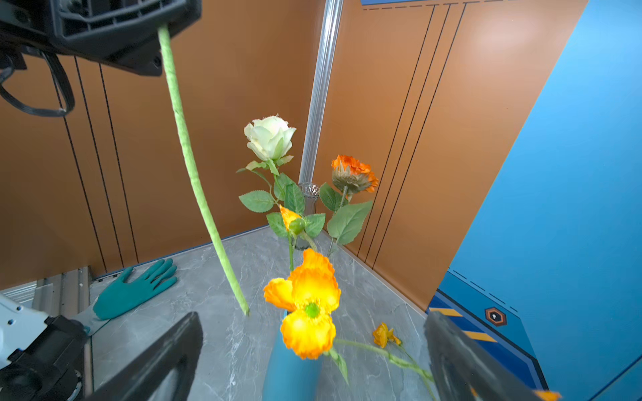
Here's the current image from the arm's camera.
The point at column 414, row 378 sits 51.3 cm from the camera.
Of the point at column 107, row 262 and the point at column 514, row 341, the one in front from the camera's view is the point at column 514, row 341.
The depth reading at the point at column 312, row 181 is 101.1 cm.
